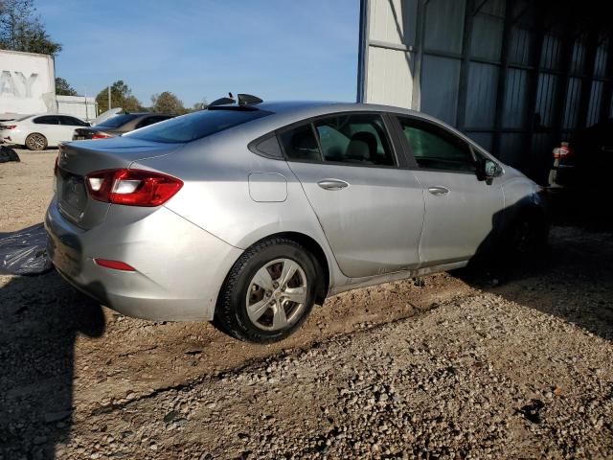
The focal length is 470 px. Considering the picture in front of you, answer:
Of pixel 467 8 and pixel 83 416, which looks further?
pixel 467 8

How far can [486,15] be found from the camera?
1115 cm

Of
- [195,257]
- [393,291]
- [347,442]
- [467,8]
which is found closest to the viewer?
[347,442]

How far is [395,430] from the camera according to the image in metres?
2.22

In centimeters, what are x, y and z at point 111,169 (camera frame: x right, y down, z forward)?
(-103, -32, 250)

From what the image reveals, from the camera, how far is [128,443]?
2088 millimetres

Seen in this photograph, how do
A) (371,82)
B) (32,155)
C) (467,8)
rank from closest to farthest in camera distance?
(371,82) → (467,8) → (32,155)

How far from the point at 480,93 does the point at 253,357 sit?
10.6 metres

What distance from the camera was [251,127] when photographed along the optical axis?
9.49 feet

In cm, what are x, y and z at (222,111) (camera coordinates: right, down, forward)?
(-60, -85, 339)

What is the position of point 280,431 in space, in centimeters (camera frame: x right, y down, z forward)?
(-12, 94, 220)

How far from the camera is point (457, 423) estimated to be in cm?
228

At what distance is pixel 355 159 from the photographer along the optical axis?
3.28 meters

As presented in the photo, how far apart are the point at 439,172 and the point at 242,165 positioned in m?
1.70

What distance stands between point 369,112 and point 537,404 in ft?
7.11

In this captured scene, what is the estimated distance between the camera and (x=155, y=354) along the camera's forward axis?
2893 millimetres

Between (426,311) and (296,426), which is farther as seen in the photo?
(426,311)

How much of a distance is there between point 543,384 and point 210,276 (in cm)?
195

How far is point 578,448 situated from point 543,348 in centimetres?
100

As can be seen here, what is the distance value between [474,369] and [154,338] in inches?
79.0

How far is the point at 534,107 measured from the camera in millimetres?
12805

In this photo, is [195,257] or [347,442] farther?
[195,257]

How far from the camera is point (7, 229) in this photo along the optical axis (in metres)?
5.59
